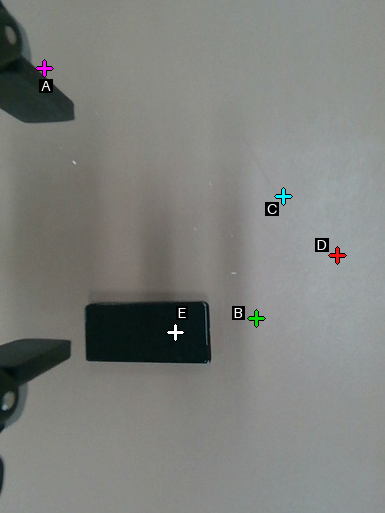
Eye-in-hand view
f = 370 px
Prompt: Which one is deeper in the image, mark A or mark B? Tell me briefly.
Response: Mark A.

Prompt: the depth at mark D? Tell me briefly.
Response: About 40.1 cm.

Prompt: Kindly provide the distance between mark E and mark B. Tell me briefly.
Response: Somewhere around 9.5 cm.

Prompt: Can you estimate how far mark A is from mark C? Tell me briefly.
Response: Somewhere around 35.9 cm.

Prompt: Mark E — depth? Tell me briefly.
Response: Roughly 43.8 cm from the viewpoint.

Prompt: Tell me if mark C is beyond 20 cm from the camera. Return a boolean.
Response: true

